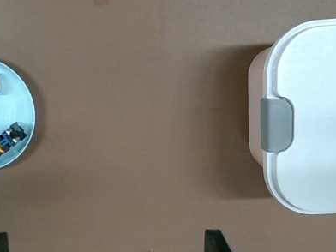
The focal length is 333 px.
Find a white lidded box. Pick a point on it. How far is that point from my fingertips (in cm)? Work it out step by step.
Where the fingertips would meet: pixel (108, 237), depth ~ 16.4 cm
White lidded box: pixel (332, 125), depth ~ 39.0 cm
Ahead = object depth - fingertip depth = 39.0 - 16.4 = 22.6 cm
Right of the fingertips ~ 25.0 cm
Down from the fingertips ~ -4.6 cm
Distance = sqrt(ahead**2 + right**2 + down**2) = sqrt(22.6**2 + 25.0**2 + (-4.6)**2) = 34.0 cm
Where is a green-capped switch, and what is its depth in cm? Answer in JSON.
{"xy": [0, 144], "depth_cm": 51.0}
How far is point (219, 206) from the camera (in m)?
0.568
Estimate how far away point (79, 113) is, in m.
0.544
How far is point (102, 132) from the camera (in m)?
0.549
